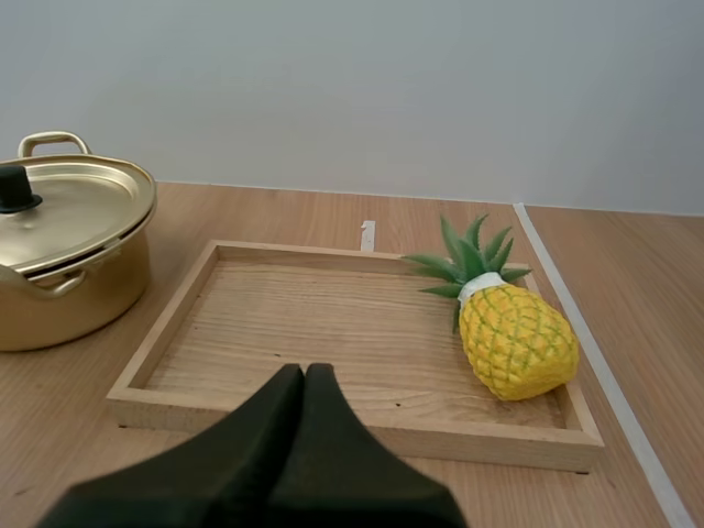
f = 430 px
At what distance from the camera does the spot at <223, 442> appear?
70 millimeters
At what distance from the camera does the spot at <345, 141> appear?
450 millimeters
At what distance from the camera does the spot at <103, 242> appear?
257 millimeters
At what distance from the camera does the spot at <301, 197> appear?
472 millimeters
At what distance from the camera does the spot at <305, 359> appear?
274 millimeters
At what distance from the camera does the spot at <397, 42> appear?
390 millimeters
